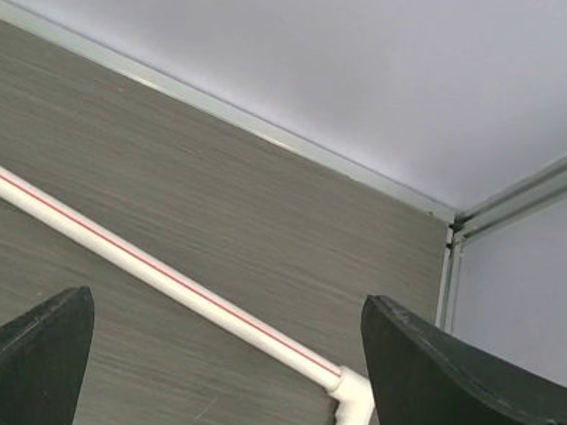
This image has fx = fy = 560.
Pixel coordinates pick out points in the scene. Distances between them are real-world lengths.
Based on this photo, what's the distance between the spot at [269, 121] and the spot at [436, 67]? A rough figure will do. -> 8 inches.
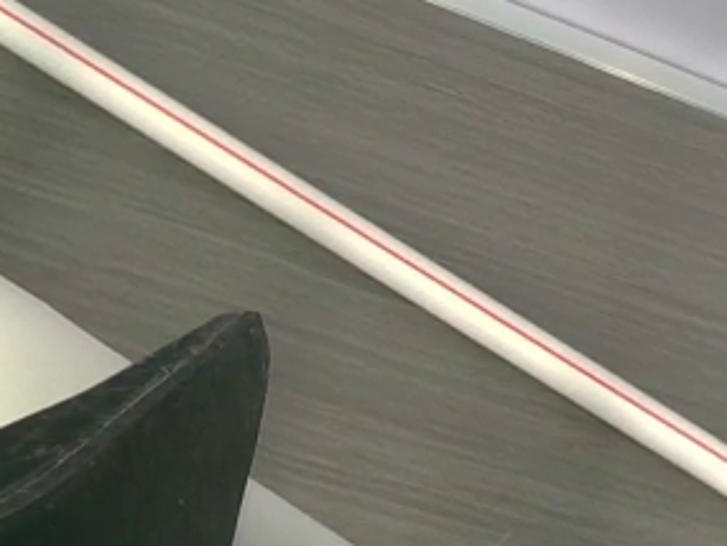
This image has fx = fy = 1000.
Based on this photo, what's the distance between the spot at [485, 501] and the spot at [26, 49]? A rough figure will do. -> 14 inches.
